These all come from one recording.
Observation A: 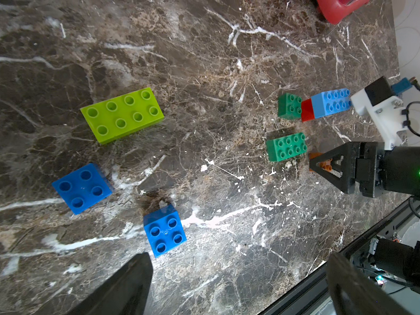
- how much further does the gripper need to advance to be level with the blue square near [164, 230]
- ~6.5 cm.
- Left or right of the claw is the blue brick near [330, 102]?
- Right.
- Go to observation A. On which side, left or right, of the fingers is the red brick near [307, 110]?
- Right.
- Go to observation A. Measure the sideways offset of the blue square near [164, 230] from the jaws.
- Left by 6.9 cm.
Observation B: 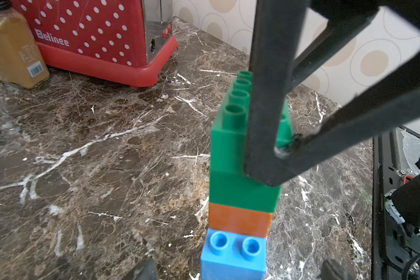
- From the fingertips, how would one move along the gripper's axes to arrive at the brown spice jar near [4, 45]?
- Left by 28.6 cm, then up by 9.1 cm, then forward by 21.8 cm.
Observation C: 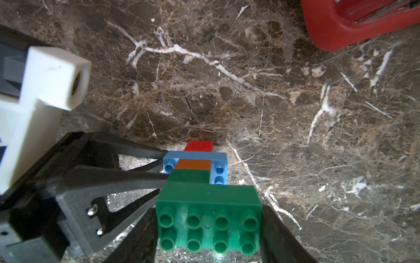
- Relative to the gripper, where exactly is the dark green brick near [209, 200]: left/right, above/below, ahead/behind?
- Left by 0.1 cm, then up by 1.3 cm, then back by 0.1 cm.
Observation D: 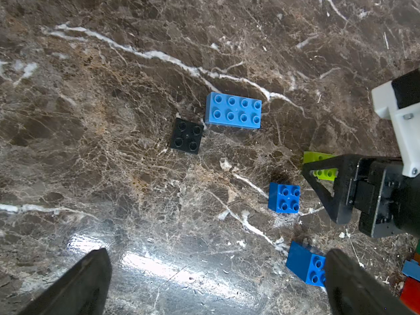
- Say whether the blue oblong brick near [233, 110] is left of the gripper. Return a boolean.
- False
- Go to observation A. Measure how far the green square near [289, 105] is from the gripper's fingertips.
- ~24.2 cm.
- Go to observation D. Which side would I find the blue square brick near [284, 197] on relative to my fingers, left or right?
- Right.
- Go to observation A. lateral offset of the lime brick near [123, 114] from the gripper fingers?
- Left by 11.0 cm.
